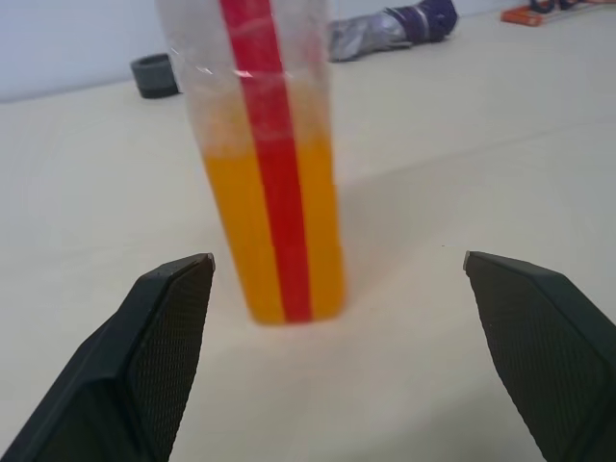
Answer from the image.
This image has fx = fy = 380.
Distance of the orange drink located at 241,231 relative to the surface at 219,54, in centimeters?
The straight-line distance between the surface at 219,54 and the orange drink located at 241,231 is 5.6 cm.
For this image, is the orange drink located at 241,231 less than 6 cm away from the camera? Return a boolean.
false
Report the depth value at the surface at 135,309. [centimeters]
The distance between the lens and the surface at 135,309 is 6.9 cm.
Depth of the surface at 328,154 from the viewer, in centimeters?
Relative to the camera, the surface at 328,154 sits at a depth of 11.8 cm.
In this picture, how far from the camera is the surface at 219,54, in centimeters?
From where the picture was taken, the surface at 219,54 is about 10.3 cm away.
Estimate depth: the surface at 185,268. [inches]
The z-distance from the camera to the surface at 185,268 is 3.4 in.
